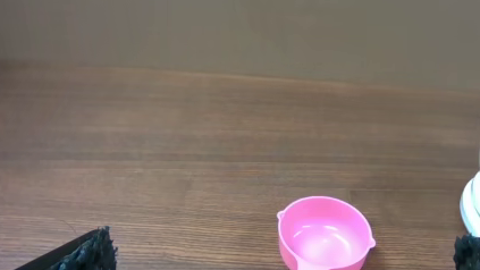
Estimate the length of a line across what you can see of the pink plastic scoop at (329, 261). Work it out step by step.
Actual size ≈ 5.9 cm
Endpoints: (283, 260), (363, 262)
Size in the image = sqrt((363 - 283)^2 + (262 - 260)^2) = 80 px
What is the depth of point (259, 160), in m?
0.416
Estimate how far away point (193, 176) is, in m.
0.382
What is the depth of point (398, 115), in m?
0.539
